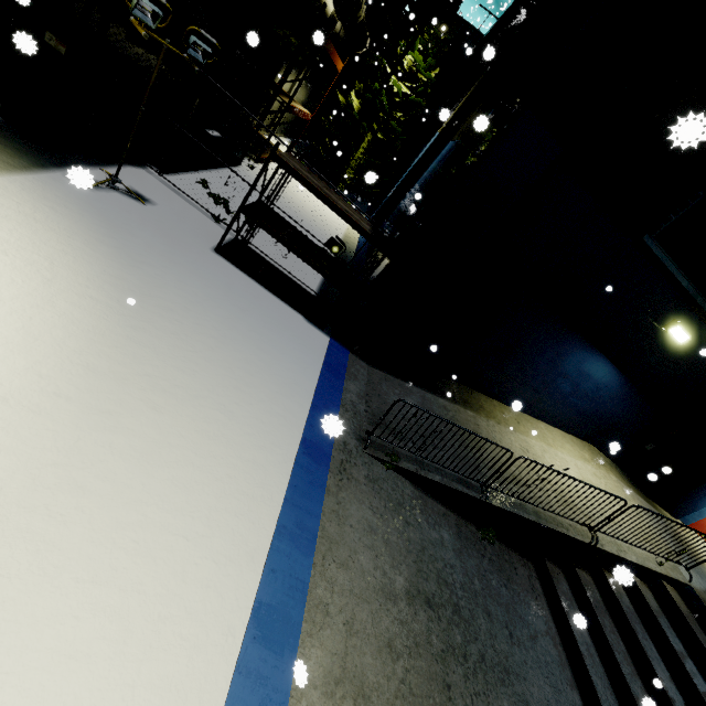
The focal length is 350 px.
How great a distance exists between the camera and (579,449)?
8859mm

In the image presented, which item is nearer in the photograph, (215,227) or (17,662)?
(17,662)

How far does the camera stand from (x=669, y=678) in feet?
17.1

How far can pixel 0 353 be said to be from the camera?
306 centimetres

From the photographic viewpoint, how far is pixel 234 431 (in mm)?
4102

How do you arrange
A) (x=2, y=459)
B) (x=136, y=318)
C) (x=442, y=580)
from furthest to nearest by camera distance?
(x=442, y=580), (x=136, y=318), (x=2, y=459)

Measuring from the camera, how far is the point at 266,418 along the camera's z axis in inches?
180

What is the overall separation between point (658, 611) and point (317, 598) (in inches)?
253

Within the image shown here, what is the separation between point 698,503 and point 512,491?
7.44 metres

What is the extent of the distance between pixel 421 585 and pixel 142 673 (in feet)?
10.2

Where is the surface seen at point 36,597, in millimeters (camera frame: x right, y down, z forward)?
(-2004, 1549, 2238)

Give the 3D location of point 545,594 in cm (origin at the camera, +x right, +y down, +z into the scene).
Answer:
(322, 404, 591)

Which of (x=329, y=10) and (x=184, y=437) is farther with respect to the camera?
(x=329, y=10)

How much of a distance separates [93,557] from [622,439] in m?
11.2

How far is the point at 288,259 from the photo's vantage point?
8.70 m

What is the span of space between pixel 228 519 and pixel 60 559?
1264 millimetres

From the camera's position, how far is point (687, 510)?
9664mm

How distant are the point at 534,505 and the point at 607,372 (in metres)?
4.31

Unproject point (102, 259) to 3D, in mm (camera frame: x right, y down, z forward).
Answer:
(-3274, -1216, 4605)

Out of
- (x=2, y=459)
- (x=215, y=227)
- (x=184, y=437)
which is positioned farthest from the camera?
(x=215, y=227)

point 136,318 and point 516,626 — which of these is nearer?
point 136,318

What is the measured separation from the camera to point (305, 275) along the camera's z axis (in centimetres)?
870

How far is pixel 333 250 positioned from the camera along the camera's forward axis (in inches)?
273
